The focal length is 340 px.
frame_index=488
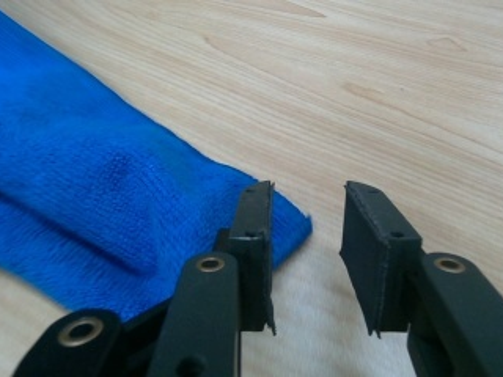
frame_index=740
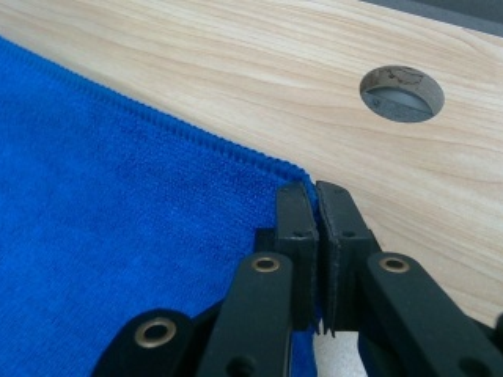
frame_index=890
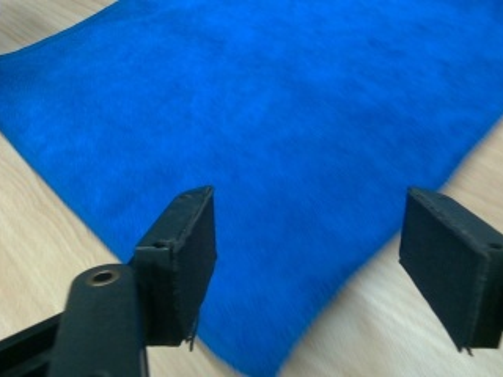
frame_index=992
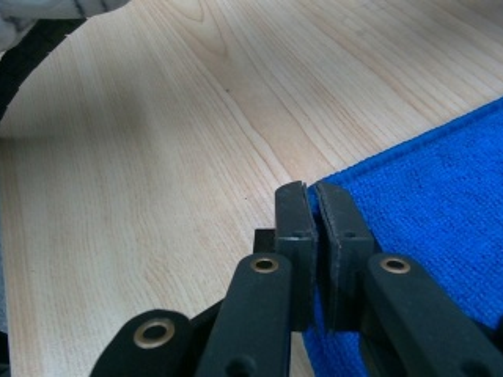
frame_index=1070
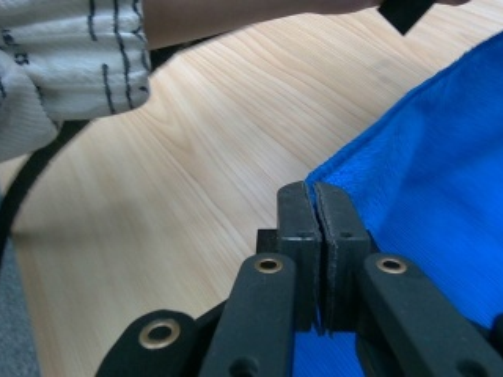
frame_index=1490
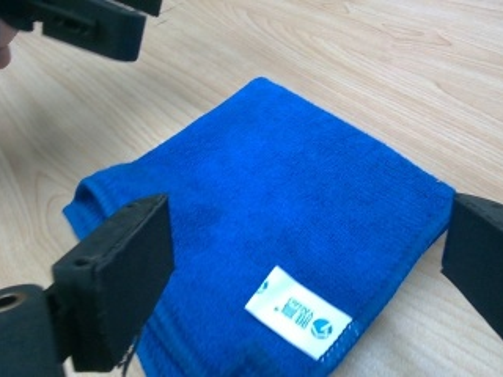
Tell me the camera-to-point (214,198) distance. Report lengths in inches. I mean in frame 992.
approximately 5.7 in
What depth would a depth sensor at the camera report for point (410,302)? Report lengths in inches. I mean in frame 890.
approximately 5.6 in
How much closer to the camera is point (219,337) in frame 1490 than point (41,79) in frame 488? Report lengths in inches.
2.0 in
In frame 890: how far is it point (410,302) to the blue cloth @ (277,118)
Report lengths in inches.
approximately 4.9 in
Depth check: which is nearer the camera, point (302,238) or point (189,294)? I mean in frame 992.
point (302,238)
